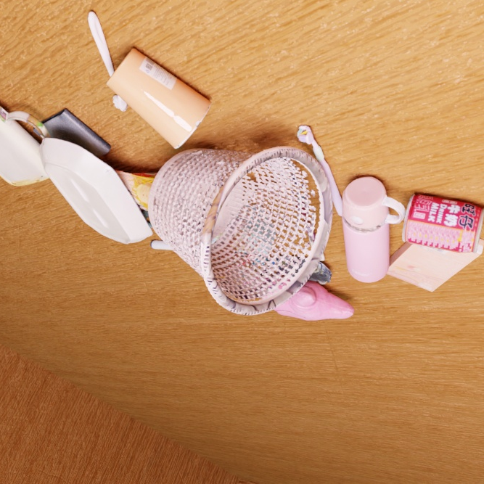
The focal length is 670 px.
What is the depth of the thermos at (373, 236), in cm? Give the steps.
Edge pixels: (375, 177), (368, 282)
Physical size parallel to the image plane ≈ 15.1 cm
Size in the image = √((375 − 368)² + (282 − 177)²) = 105 px
Depth = focal length × physical size ÷ size in the image = 670 × 15.1 ÷ 105 = 96.4 cm
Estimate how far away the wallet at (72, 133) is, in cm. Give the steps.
Edge pixels: (50, 116), (100, 157)
Physical size parallel to the image plane ≈ 10.6 cm
Size in the image = √((100 − 50)² + (157 − 116)²) = 65 px
Depth = focal length × physical size ÷ size in the image = 670 × 10.6 ÷ 65 = 109.3 cm
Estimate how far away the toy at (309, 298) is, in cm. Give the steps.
Edge pixels: (274, 309), (353, 309)
Physical size parallel to the image plane ≈ 14.6 cm
Size in the image = 353 − 274 = 79 px
Depth = focal length × physical size ÷ size in the image = 670 × 14.6 ÷ 79 = 123.8 cm
